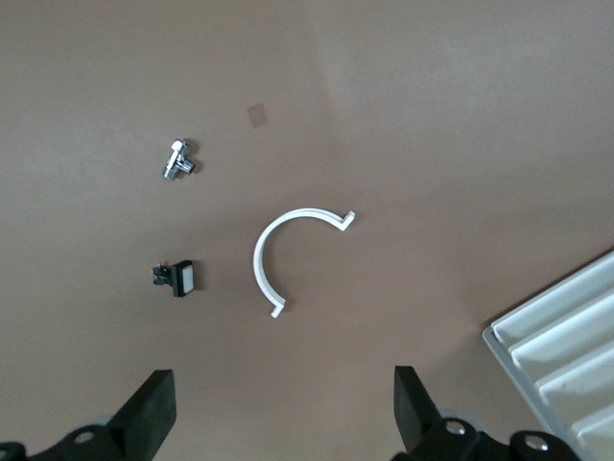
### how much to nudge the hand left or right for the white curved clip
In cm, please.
right: 4.0 cm

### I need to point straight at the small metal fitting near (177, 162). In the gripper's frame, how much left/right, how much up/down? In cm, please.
left: 17.9 cm, up: 13.2 cm

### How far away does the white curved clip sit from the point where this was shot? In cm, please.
~52.5 cm

